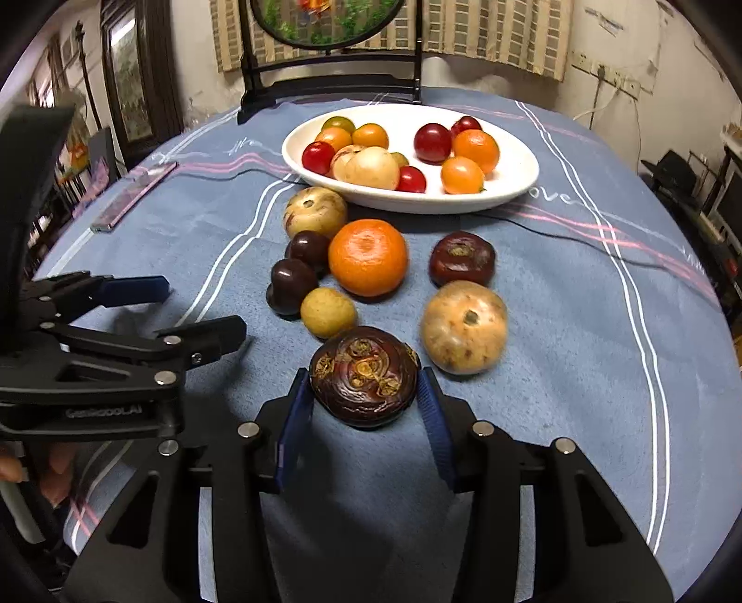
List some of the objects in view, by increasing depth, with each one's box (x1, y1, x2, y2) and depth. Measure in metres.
beige round fruit: [421, 281, 508, 375]; 0.118 m
beige round fruit: [300, 287, 358, 339]; 0.133 m
beige round fruit: [282, 187, 347, 240]; 0.176 m
beige round fruit: [345, 147, 400, 190]; 0.176 m
small orange tomato: [441, 157, 484, 194]; 0.193 m
red cherry tomato: [396, 166, 427, 193]; 0.196 m
beige round fruit: [330, 145, 366, 181]; 0.207 m
small orange tomato: [452, 129, 500, 173]; 0.213 m
red cherry tomato: [302, 141, 335, 175]; 0.216 m
white oval plate: [282, 103, 539, 214]; 0.228 m
small orange tomato: [315, 127, 352, 153]; 0.234 m
small orange tomato: [352, 123, 389, 149]; 0.235 m
red cherry tomato: [413, 123, 452, 163]; 0.237 m
red cherry tomato: [450, 115, 482, 139]; 0.259 m

